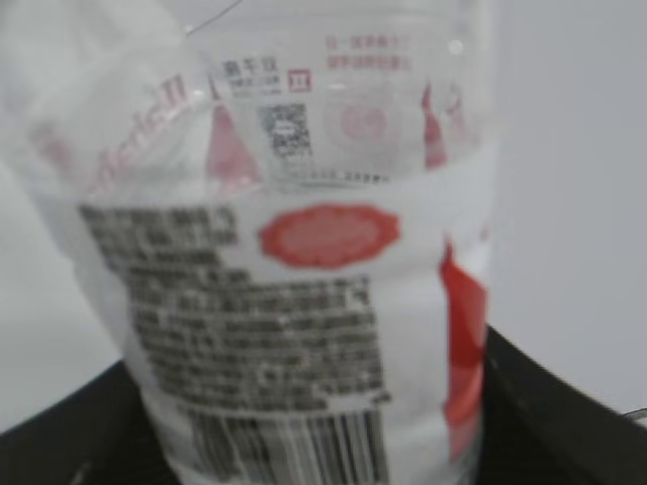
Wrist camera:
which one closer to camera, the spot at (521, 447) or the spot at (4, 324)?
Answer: the spot at (521, 447)
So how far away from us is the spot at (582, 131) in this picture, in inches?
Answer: ~10.3 in
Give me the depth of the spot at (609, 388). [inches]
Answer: ~9.6 in
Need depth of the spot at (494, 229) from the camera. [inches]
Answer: ~10.9 in
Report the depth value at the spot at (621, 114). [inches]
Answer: ~10.1 in
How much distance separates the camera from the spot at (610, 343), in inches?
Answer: ~9.7 in
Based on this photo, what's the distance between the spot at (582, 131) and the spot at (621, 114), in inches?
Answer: ~0.7 in
